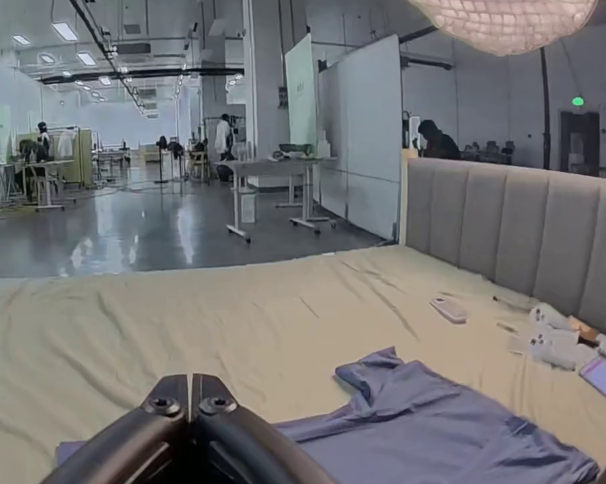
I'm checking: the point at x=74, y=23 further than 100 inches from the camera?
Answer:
Yes
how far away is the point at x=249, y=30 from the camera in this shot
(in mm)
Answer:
Approximately 5929 millimeters
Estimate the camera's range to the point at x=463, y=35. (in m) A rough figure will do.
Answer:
Approximately 1.33 meters
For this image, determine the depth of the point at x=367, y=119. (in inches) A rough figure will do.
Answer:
Approximately 139 inches
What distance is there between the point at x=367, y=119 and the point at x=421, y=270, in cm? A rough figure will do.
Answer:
Approximately 258 centimeters
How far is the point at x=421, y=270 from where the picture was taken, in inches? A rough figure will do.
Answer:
Approximately 50 inches
